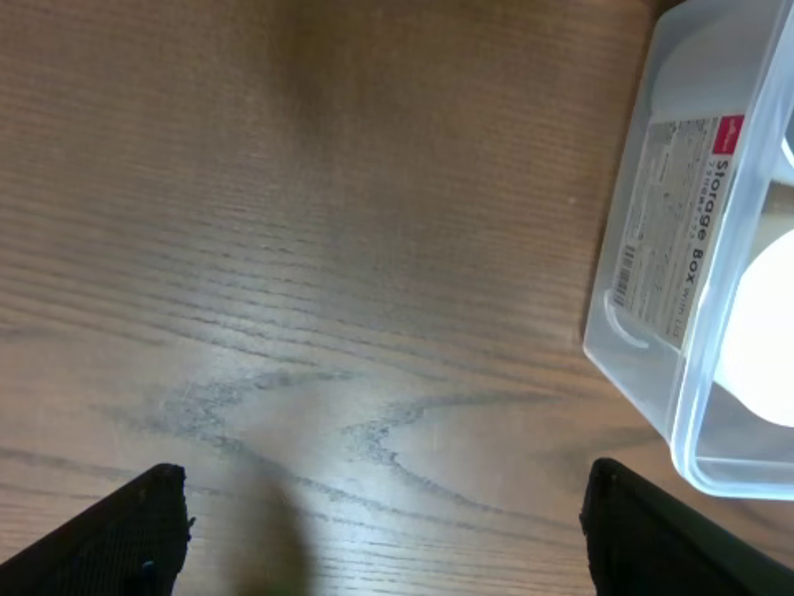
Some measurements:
Which way is the container at column 731, row 48 from the fingertips, left or right, and how far? Use cm.
Answer:
I need to move sideways to line up with the container at column 731, row 48, and the move is 12.3 centimeters right.
I want to know how far the container at column 731, row 48 is from the camera. Use cm.
Answer:
The depth of the container at column 731, row 48 is 18.1 centimeters.
